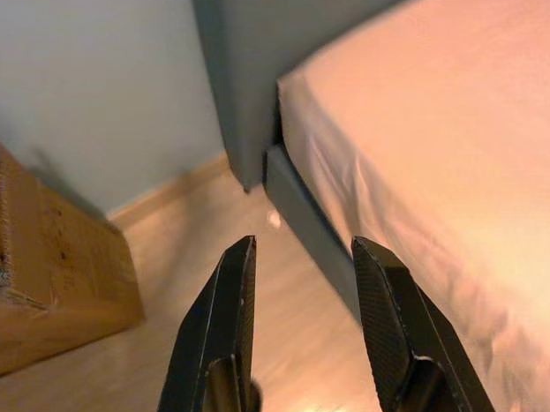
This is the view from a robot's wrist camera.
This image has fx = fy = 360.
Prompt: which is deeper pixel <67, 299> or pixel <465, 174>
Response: Pixel <67, 299>.

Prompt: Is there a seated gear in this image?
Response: No.

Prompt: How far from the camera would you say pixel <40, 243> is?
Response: About 46.7 cm.

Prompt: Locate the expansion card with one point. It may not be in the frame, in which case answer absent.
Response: absent

